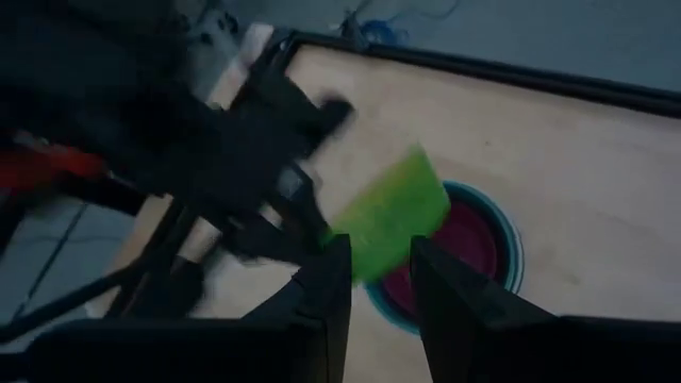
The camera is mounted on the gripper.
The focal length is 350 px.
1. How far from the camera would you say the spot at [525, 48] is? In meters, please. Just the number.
1.216
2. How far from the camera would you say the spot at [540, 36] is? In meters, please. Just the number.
1.211
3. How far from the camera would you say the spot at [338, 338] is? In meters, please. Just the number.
0.079
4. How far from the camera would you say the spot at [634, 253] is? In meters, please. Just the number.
0.354
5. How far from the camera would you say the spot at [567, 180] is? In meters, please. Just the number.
0.404
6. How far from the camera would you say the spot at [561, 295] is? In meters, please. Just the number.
0.370
